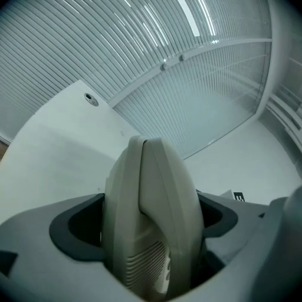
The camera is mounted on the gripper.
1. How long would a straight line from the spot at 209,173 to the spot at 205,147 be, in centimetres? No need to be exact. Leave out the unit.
35
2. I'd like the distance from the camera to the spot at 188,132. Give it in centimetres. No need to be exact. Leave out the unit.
77
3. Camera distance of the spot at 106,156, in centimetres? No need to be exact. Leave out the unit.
21
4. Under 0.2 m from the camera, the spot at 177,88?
No
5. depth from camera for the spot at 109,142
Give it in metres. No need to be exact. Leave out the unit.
0.25
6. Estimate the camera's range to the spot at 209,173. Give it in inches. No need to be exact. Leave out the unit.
38
